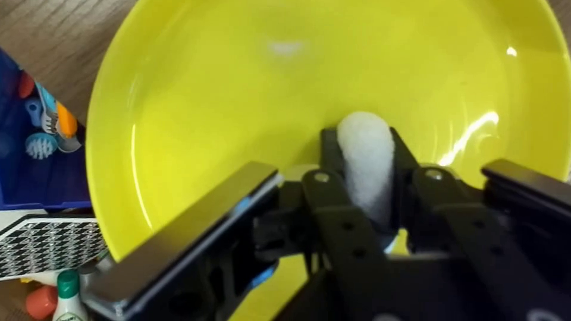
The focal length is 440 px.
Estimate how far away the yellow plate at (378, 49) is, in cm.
15.3
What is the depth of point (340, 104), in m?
0.175
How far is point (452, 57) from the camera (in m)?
0.173
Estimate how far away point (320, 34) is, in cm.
16.5
